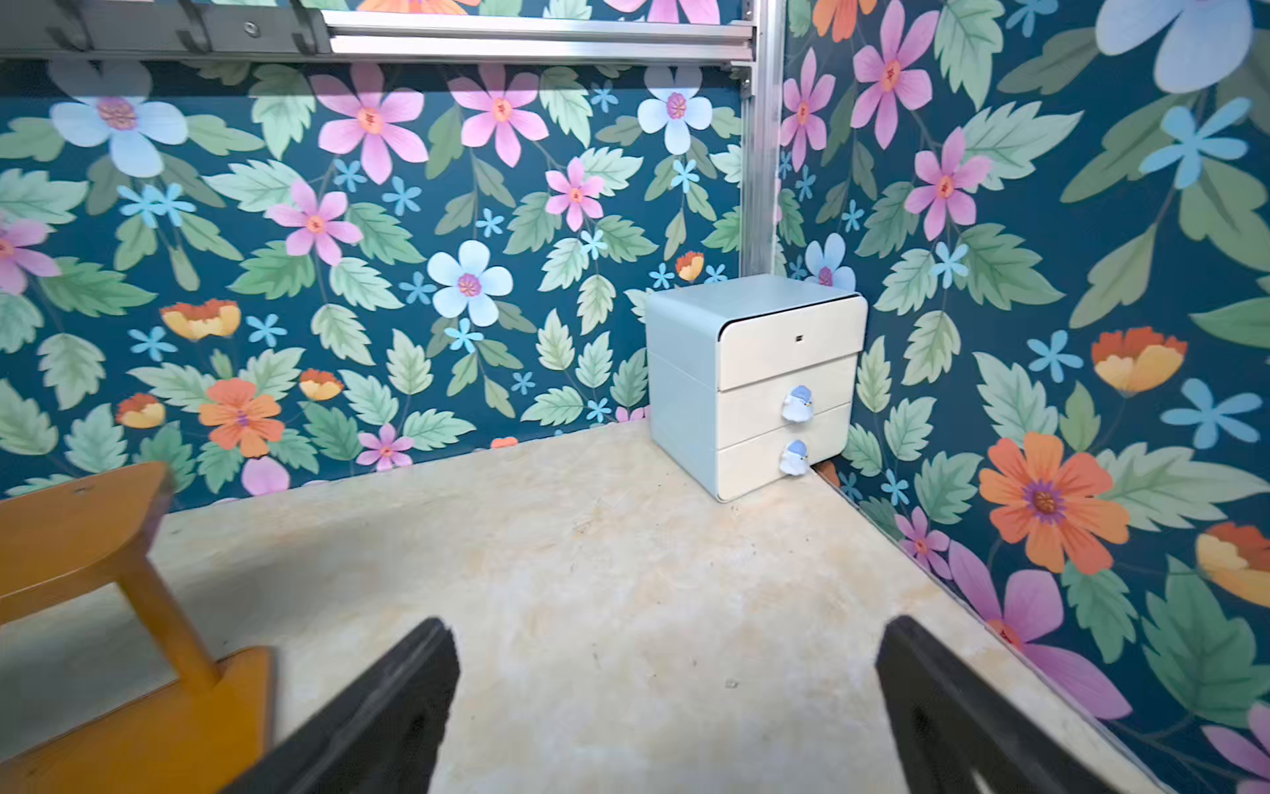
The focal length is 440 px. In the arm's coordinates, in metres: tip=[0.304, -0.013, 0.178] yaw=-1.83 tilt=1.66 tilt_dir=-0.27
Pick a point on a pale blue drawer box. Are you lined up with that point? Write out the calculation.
Pale blue drawer box: at (757, 386)
Spot straight below the gripper: below the image
Error right in the image ≈ 0.082 m
Error up in the image ≈ 0.293 m
Image right, in the arm's axes = (cos(yaw), sin(yaw)) = (cos(-1.83), sin(-1.83)) = (-0.256, -0.967)
Image up, in the arm's axes = (-sin(yaw), cos(yaw)) = (0.967, -0.256)
Move = error right * image right + error up * image up = 0.082 * (-0.256, -0.967) + 0.293 * (0.967, -0.256) = (0.262, -0.154) m
Target = tip + move = (0.304, -0.013) + (0.262, -0.154) = (0.566, -0.167) m
Distance to move = sqrt(0.262^2 + (-0.154)^2) = 0.304 m
Lined up (within 0.02 m)? 0.304 >= 0.02, so no
